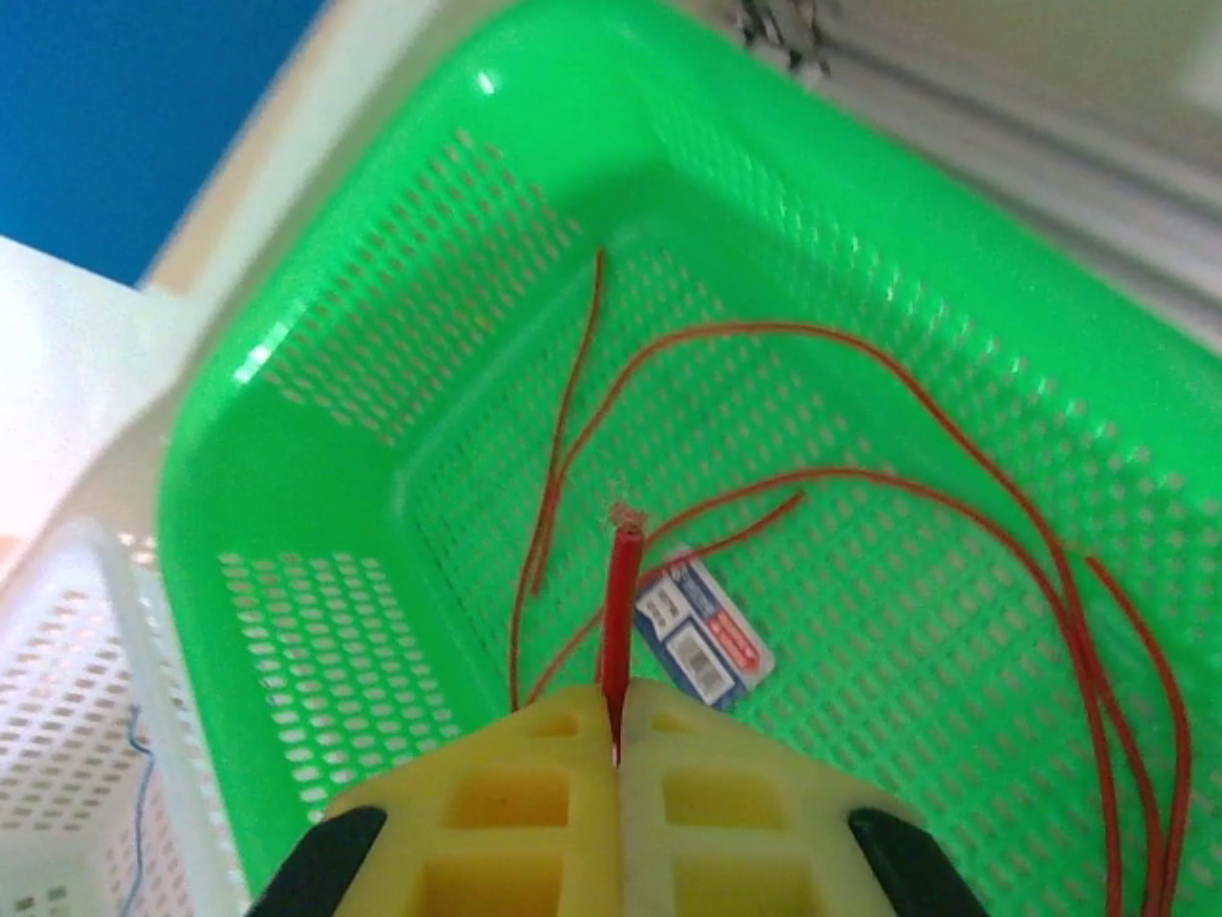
### If the goal is to get the white basket at pixel (86, 654) nearer the photo's vertical midline, should I tap its left or right side?
Left.

### Say the white basket at pixel (86, 654) is blown leftward. Does it drift toward the middle or the edge of the image?
The edge.

